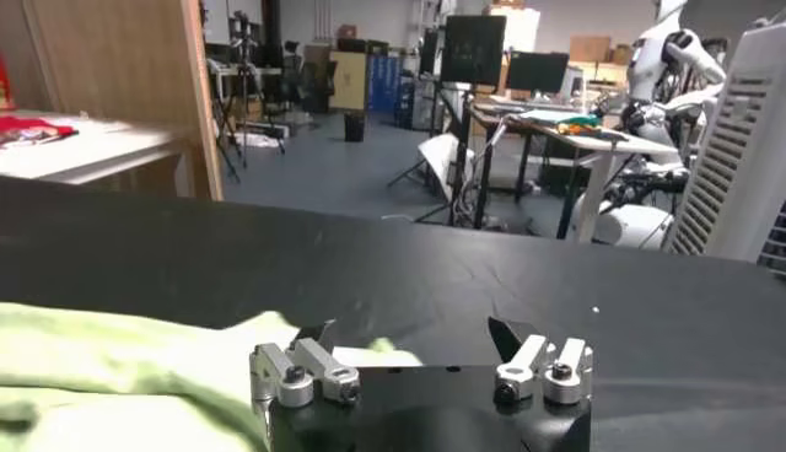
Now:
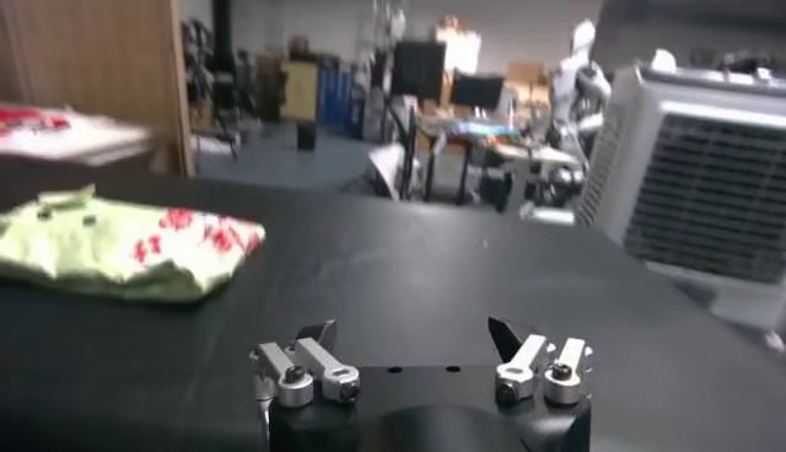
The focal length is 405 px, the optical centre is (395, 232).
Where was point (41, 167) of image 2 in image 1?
[4, 194]
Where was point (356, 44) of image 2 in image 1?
[405, 28]
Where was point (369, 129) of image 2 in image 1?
[418, 117]
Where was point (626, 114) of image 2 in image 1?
[769, 86]
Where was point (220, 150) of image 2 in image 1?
[268, 145]
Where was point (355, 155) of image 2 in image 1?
[405, 146]
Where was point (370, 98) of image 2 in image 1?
[420, 85]
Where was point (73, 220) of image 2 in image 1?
out of view
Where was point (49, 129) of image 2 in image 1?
[51, 140]
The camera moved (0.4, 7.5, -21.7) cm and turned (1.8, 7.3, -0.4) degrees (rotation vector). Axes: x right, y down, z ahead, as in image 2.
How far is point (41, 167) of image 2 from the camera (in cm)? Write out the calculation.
In image 1: (4, 194)
Lens distortion: small
Corrected for the turn = (4, 194) rotated by (-1.8, -7.3, 0.4) degrees = (-109, 199)
Disparity in x = -109 - 41 = -150 px
Pixels from centre = -109 - 395 = -504 px
Depth = (focal length * move right - pixels from centre * move ahead) / disparity = (405 * 0.4 - (-504) * (-21.7)) / (-150) = (162 - 10936.8) / (-150) = -10774.8 / (-150) = 71.8 cm
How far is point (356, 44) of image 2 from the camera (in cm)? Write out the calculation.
In image 1: (405, 28)
Lens distortion: small
Corrected for the turn = (405, 28) rotated by (-1.8, -7.3, 0.4) degrees = (355, 43)
Disparity in x = 355 - 356 = -1 px, too small to triangulate
Depth by eye: about 739.7 cm
